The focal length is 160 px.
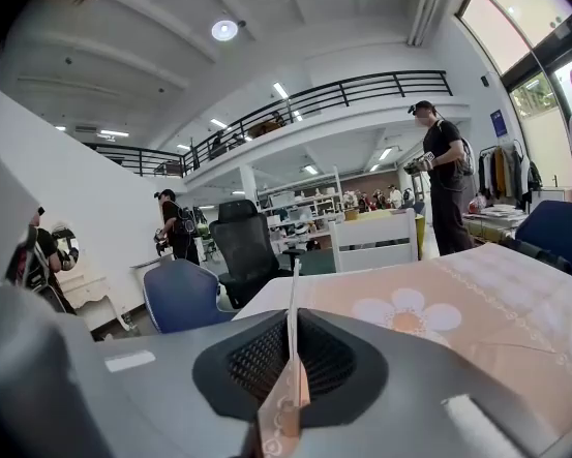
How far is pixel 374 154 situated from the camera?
461.2 centimetres

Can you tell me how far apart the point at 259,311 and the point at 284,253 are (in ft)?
3.250

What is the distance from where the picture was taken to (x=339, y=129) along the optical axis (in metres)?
2.778

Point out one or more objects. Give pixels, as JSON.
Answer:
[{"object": "card", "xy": [294, 329]}]

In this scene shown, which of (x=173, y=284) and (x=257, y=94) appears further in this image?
(x=257, y=94)

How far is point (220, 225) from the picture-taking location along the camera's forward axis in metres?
1.245

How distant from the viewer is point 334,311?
0.851ft

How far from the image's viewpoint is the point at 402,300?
0.739 feet

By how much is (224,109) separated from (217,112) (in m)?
0.342

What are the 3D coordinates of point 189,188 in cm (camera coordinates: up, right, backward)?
(132.3, -314.5, -464.6)

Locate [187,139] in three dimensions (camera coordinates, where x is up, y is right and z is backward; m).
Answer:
(4.381, -4.822, -6.423)

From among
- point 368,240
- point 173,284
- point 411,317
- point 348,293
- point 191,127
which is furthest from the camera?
point 191,127

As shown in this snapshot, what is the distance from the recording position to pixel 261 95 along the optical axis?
4958 mm

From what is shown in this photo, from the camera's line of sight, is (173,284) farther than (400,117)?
No

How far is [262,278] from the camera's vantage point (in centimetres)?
130.8

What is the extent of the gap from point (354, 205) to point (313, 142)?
87.35 inches

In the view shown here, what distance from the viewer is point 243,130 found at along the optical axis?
3891mm

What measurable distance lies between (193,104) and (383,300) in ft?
22.424
